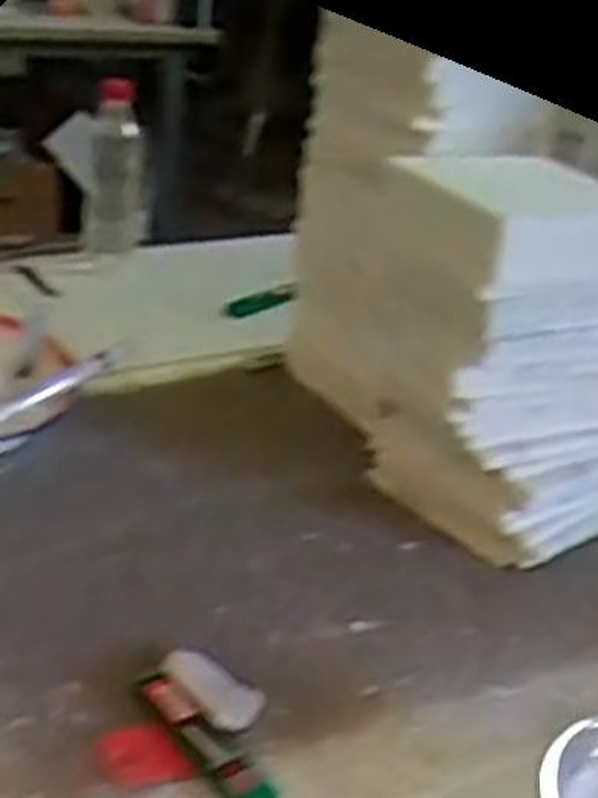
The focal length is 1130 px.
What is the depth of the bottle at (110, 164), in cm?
129.5
